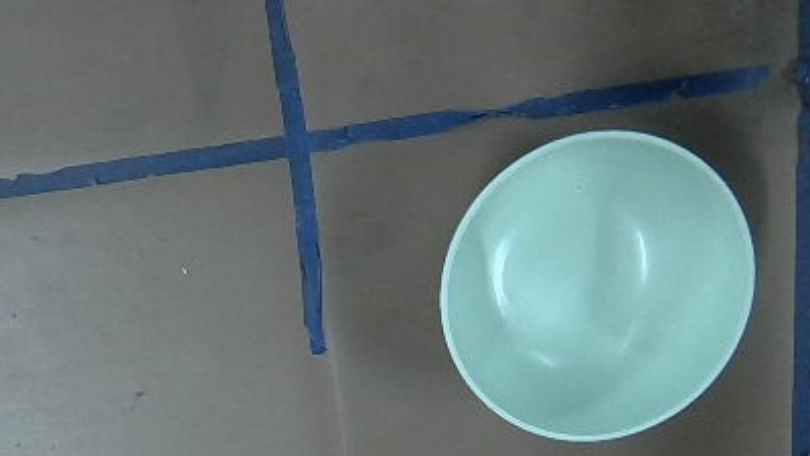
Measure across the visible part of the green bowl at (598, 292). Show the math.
Real size ~ 13.4 cm
Opposite edges: (598, 132), (598, 438)
Size in pixels = 438 - 132 = 306 px
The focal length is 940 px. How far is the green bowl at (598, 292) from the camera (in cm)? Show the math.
Distance from the camera = focal length * real size / size in pixels = 940 * 13.4 / 306 = 41.2 cm
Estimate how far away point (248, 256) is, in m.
0.448
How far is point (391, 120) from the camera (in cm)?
43.2
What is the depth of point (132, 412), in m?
0.467
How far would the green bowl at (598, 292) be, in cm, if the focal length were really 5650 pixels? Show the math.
Distance from the camera = focal length * real size / size in pixels = 5650 * 13.4 / 306 = 247.4 cm
